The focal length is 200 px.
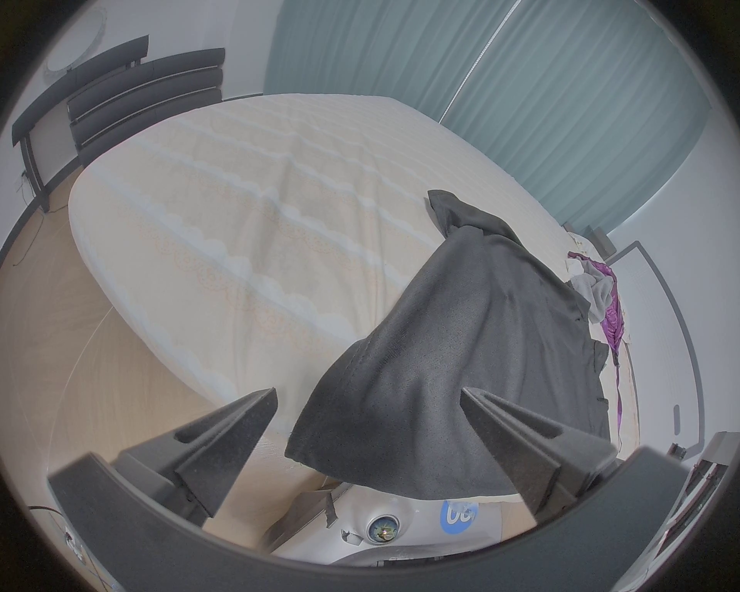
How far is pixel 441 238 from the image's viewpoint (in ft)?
0.820

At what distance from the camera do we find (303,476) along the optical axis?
102 millimetres

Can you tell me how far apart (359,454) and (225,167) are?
29.9cm

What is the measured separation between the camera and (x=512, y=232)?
325 millimetres

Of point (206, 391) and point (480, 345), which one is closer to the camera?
point (206, 391)

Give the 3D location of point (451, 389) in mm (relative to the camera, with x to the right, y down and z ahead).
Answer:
(67, 75, 146)

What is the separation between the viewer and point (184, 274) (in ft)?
0.374

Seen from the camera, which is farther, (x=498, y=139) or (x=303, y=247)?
(x=498, y=139)

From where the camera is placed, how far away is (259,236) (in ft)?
0.494

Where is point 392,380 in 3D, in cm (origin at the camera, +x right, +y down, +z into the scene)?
(1.6, 5.8, 13.2)

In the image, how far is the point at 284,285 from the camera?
14.2 cm

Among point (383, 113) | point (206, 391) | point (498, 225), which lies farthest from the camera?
point (383, 113)

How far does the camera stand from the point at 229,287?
0.125 metres

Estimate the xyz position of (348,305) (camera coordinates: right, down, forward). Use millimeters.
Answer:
(-16, 7, 155)

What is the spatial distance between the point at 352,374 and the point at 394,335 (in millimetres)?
42

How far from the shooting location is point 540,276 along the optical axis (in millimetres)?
332

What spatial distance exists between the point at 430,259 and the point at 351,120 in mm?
434

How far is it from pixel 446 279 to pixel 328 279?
0.399 ft

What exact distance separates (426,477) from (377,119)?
741 millimetres

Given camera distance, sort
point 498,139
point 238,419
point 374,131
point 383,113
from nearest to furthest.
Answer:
1. point 238,419
2. point 374,131
3. point 383,113
4. point 498,139

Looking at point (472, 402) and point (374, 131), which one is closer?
point (472, 402)

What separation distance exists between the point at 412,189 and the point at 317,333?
0.269 metres

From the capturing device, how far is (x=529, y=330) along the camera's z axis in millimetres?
229
